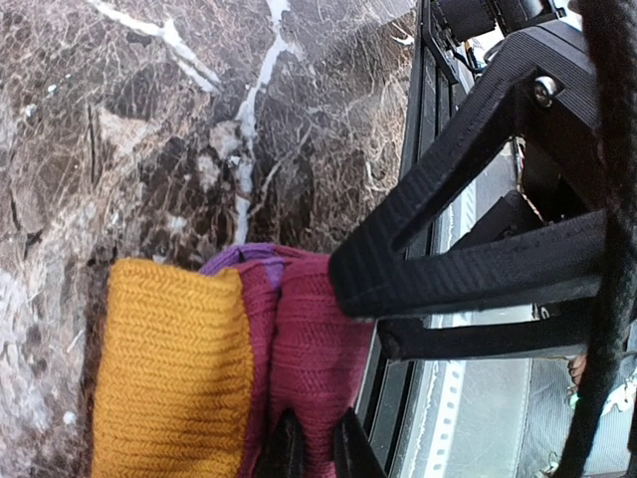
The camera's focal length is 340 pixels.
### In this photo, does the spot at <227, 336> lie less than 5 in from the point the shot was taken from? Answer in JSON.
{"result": true}

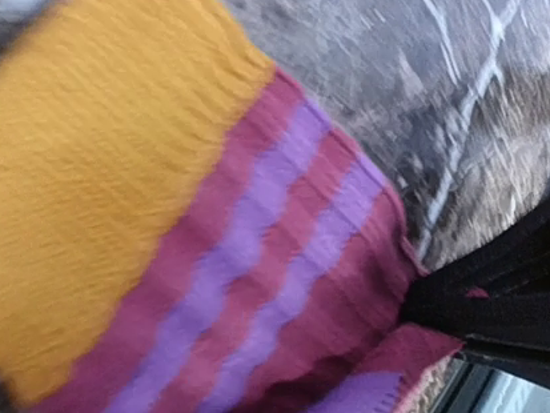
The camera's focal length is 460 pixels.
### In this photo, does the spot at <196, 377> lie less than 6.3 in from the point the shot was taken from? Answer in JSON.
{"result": true}

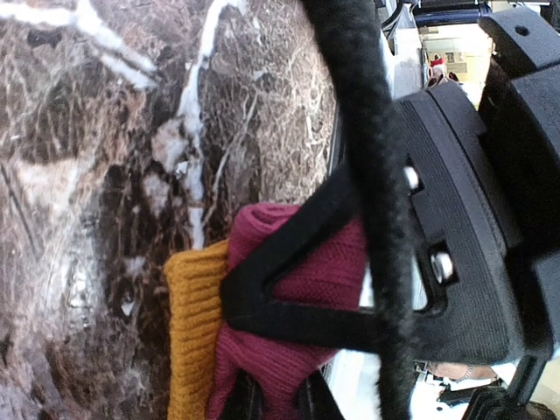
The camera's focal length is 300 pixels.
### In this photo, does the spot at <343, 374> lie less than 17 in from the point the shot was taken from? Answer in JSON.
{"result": true}

